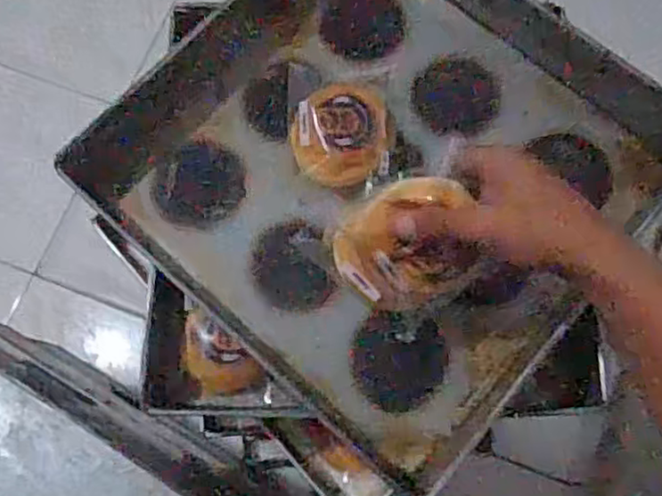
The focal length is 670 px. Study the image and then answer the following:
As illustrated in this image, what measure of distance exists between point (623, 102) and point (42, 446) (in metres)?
0.765

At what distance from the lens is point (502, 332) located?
0.558 m

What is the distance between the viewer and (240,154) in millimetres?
652

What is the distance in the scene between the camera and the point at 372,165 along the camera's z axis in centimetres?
62.1

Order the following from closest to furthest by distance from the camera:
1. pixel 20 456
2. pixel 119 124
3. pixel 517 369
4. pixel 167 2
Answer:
pixel 517 369 < pixel 119 124 < pixel 20 456 < pixel 167 2

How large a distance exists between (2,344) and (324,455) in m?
0.490

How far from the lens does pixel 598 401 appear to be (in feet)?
1.687

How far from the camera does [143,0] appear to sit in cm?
160.5

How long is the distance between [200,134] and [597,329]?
0.391m

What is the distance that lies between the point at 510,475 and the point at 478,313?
0.129 meters

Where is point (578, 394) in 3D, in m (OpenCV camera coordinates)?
(0.189, 0.112, 0.524)

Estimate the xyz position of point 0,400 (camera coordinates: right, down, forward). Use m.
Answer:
(-0.411, 0.190, 0.831)

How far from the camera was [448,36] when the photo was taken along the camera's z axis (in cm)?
70.1

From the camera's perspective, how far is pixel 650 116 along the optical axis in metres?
0.615

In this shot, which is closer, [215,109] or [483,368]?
[483,368]

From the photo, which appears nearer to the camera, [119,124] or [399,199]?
[399,199]

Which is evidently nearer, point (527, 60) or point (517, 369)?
point (517, 369)

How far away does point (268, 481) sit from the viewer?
628 millimetres

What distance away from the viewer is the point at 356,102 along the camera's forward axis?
61.8cm

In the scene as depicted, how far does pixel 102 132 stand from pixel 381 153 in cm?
25.9

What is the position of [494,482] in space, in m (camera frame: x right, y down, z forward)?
(0.130, 0.187, 0.549)

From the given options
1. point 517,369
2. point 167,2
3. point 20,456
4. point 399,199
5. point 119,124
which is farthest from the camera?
point 167,2

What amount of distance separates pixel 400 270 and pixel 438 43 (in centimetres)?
26.5
